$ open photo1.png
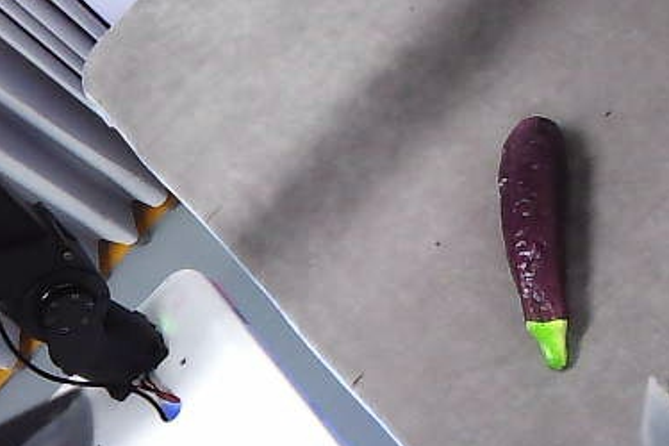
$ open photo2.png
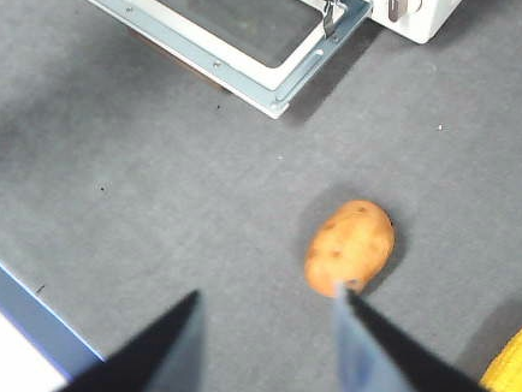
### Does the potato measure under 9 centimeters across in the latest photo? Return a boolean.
True

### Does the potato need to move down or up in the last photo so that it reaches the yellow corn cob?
Down

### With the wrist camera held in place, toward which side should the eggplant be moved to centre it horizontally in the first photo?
Left

